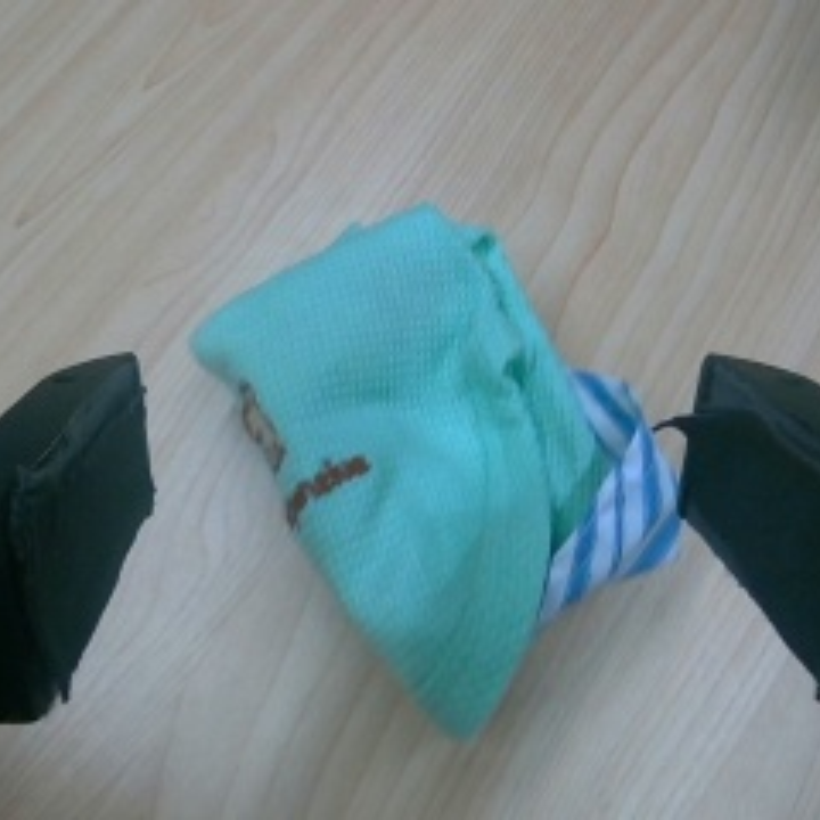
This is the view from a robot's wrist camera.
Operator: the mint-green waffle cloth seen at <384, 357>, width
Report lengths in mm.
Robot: 78 millimetres
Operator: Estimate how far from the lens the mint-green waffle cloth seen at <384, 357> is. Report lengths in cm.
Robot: 19.7 centimetres
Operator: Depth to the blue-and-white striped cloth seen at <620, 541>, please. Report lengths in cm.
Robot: 16.4 centimetres
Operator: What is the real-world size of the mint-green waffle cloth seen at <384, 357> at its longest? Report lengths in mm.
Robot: 112 millimetres
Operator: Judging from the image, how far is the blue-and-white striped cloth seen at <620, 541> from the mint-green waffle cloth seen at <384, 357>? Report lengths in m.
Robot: 0.075 metres
